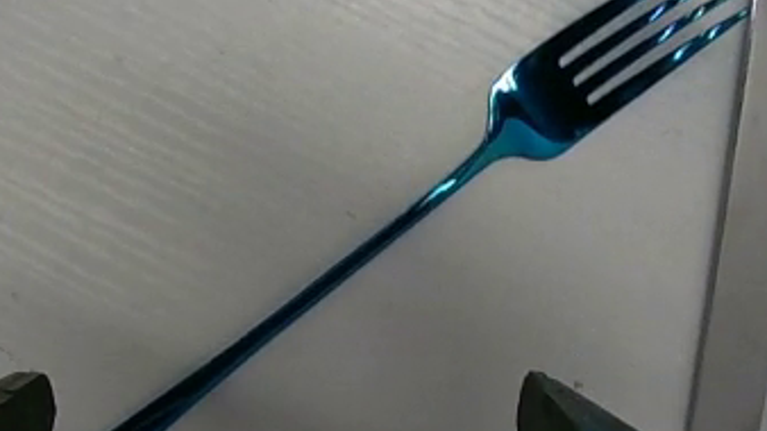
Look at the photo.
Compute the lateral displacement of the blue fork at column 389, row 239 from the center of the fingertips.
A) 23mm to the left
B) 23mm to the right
B)
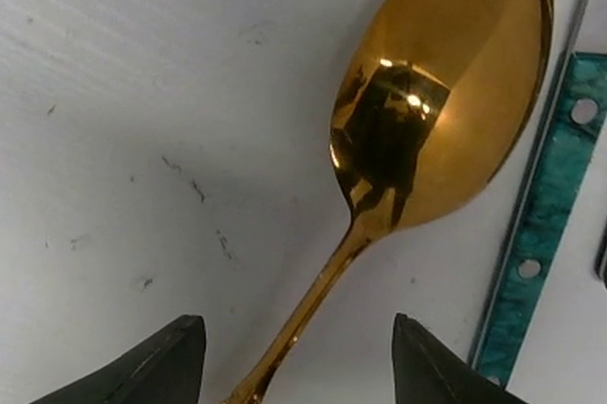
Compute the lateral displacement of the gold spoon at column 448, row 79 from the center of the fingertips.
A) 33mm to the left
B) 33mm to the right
B)
